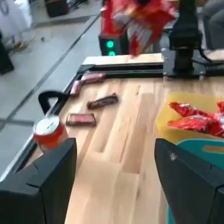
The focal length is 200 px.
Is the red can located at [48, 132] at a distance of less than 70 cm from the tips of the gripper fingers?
Yes

